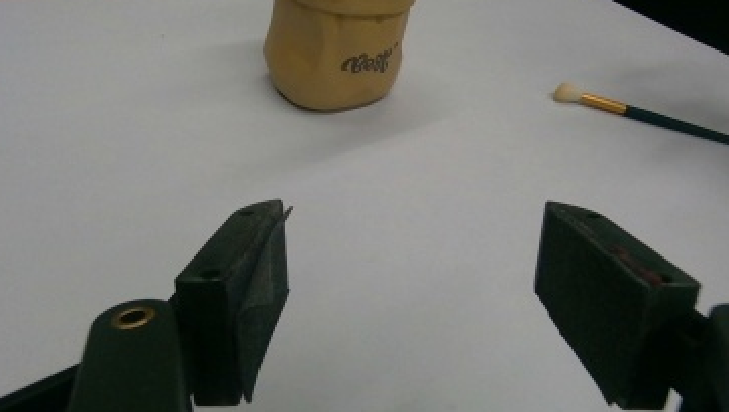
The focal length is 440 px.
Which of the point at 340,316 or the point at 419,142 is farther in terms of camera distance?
the point at 419,142

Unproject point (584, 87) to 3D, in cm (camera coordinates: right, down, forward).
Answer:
(18.3, -9.8, 36.1)

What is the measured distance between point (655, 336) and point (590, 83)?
1.171ft

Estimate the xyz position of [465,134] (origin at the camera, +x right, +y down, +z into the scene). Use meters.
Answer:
(0.065, -0.046, 0.280)

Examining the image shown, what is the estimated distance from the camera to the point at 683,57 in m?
0.452

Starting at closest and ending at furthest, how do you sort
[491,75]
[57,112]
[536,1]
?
[57,112], [491,75], [536,1]

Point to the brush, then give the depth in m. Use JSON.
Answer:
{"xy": [649, 116], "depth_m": 0.335}

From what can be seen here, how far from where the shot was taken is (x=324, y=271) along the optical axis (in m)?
0.184

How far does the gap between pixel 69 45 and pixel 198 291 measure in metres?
0.278

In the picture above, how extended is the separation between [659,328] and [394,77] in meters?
0.239

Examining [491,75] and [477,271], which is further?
[491,75]

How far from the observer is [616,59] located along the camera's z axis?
417 millimetres

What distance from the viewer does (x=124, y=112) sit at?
0.234m

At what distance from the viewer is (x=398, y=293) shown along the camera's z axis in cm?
18.3

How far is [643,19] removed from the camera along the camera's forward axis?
0.525 m

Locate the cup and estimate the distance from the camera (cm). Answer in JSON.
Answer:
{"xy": [340, 39], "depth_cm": 23.3}

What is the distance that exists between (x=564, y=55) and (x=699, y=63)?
16.9 cm

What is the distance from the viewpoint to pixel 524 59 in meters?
0.379

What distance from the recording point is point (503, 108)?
313 mm
